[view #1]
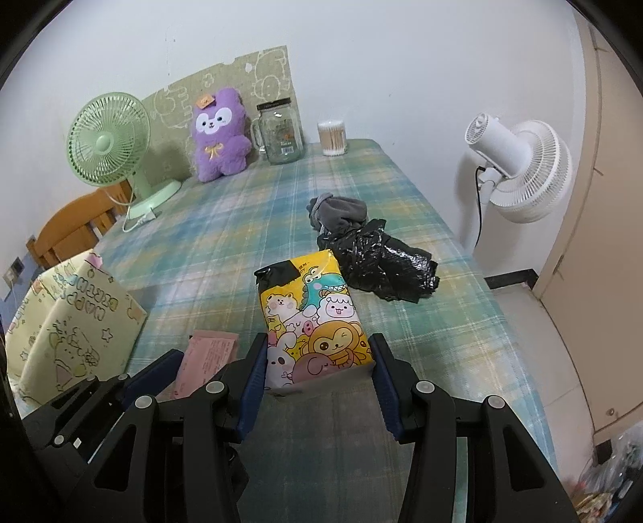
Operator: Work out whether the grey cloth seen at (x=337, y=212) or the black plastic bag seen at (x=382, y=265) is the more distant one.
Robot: The grey cloth is further.
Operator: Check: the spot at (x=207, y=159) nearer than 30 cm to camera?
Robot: No.
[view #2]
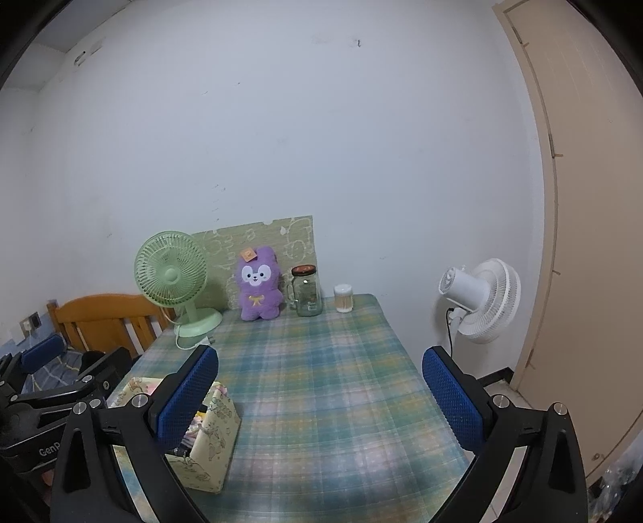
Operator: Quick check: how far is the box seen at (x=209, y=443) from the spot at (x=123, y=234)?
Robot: ~84.7 cm
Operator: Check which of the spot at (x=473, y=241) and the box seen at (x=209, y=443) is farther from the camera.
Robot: The spot at (x=473, y=241) is further away.
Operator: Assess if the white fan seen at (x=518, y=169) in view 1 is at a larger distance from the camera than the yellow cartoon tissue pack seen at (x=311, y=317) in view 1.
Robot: Yes.
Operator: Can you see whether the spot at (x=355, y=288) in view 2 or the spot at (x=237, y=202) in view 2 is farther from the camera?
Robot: The spot at (x=355, y=288) in view 2 lies farther out.
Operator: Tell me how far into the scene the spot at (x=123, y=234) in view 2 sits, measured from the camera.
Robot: I'd say 71.2 cm.
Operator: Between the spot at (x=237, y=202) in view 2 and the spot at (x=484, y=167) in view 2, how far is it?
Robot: I'd say 90.8 cm.
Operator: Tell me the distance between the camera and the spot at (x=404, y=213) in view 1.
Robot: About 27.6 cm.
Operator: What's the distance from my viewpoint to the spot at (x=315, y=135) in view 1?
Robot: It's roughly 54.5 cm from the lens.
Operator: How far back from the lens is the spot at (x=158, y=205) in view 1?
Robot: Estimated at 48.3 cm.
